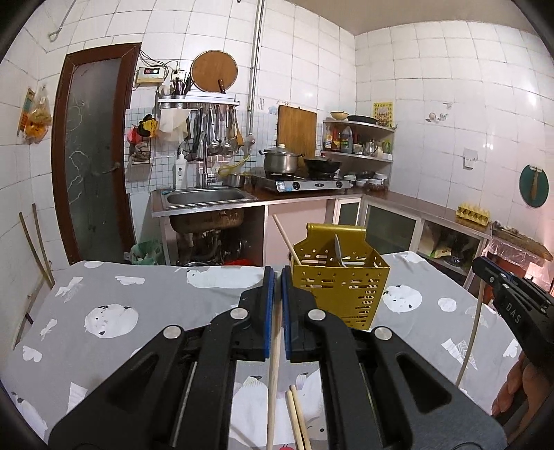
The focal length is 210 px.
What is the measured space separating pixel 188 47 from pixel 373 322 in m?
1.840

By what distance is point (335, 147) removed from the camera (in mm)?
1988

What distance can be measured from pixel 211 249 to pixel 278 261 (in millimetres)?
464

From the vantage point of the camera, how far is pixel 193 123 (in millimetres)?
1302

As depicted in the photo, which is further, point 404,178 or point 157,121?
point 404,178

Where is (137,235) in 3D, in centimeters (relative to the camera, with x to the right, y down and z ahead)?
(-103.0, 10.9, 133.9)

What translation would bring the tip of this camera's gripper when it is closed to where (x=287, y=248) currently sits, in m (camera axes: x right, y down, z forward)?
(0.073, 0.157, 1.321)

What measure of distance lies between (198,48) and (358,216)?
1870 mm

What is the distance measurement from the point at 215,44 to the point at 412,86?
1.840m

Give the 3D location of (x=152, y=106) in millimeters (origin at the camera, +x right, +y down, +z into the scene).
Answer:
(-850, -778, 1127)

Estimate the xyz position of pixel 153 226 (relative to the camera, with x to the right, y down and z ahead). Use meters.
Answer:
(-0.910, 0.042, 1.392)

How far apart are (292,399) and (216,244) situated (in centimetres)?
131.1

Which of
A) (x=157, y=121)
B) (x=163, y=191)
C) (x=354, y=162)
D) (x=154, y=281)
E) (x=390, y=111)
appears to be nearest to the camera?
(x=154, y=281)

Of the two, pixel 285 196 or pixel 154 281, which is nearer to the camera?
pixel 154 281

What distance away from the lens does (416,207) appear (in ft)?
4.462

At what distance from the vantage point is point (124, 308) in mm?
306

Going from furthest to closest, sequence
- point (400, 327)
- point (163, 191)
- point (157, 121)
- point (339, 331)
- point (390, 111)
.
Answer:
point (390, 111) > point (163, 191) > point (157, 121) > point (400, 327) > point (339, 331)

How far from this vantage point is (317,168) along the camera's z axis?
1598 mm

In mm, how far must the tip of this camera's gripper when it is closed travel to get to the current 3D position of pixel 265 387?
204

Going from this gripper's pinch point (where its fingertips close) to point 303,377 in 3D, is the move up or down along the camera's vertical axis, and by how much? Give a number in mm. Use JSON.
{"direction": "down", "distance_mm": 180}

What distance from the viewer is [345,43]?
179.2 cm

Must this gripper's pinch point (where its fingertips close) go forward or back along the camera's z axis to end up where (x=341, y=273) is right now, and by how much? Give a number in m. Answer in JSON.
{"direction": "forward", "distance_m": 0.160}

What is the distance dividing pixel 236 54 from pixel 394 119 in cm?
162.2

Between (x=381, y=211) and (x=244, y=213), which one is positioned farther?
(x=381, y=211)

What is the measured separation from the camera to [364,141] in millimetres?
1963

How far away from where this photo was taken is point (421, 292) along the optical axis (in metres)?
0.407

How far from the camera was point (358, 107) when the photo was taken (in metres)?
2.113
